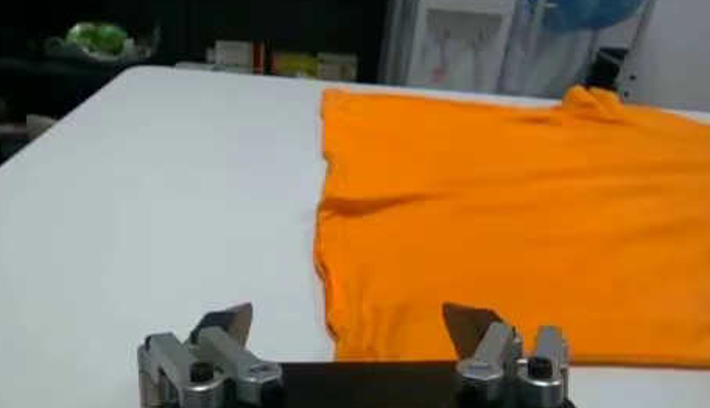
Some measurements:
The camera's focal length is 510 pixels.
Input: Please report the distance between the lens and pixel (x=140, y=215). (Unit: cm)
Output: 34.5 cm from the camera.
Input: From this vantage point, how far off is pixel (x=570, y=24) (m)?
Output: That's 1.650 m.
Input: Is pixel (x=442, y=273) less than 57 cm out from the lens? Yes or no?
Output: yes
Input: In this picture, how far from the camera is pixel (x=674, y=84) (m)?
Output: The depth is 2.093 m.
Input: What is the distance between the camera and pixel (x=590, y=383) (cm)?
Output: Pixel (x=590, y=383) sits about 25.8 cm away.
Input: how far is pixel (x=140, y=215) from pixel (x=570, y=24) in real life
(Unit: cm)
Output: Estimated: 165.6 cm.
